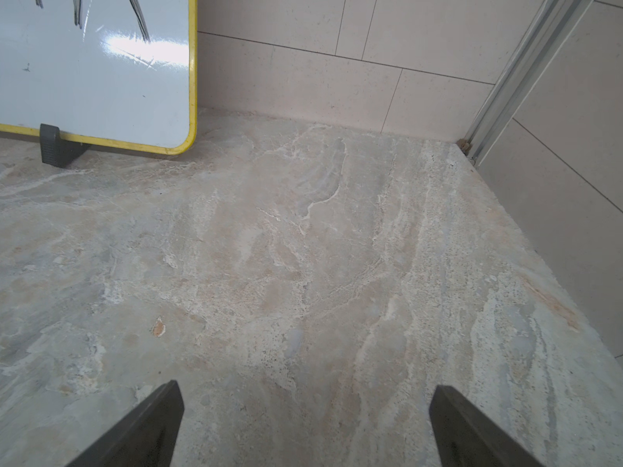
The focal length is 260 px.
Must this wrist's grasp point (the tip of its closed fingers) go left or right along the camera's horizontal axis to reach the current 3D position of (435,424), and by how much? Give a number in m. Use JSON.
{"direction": "right", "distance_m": 0.046}

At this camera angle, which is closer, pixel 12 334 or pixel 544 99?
pixel 12 334

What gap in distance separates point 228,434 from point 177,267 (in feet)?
0.38

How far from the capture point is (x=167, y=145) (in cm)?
25.1

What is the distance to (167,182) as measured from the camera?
25.8cm

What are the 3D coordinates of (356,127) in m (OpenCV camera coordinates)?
(0.071, -0.155, 0.425)

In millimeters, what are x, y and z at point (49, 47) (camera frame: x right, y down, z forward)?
(-220, -146, 221)

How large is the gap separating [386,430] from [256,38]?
416mm

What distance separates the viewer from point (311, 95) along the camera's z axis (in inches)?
15.53

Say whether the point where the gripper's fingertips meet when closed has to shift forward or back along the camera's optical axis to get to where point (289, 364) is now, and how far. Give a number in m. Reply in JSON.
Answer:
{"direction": "forward", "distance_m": 0.071}

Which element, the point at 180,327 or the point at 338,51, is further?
the point at 338,51

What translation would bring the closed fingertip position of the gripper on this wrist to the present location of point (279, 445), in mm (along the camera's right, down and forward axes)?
(-15, 51, 43)

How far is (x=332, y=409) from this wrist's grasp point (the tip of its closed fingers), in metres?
0.07

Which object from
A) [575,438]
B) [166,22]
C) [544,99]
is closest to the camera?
[575,438]

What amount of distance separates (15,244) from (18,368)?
99 mm

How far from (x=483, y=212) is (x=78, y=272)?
393 mm

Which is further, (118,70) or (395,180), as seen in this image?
(395,180)

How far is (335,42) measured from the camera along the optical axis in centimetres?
35.8

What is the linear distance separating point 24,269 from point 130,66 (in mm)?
173

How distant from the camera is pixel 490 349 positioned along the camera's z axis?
0.636ft

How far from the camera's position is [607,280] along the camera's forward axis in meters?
0.25

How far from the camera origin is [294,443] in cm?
13.7

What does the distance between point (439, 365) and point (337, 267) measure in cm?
9.8

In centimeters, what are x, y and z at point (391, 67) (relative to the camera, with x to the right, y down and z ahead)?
(11.0, -21.4, 37.7)

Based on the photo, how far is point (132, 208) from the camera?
0.23m

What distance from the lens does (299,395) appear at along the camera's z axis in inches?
6.03

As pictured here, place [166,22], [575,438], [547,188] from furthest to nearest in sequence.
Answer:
[547,188]
[166,22]
[575,438]
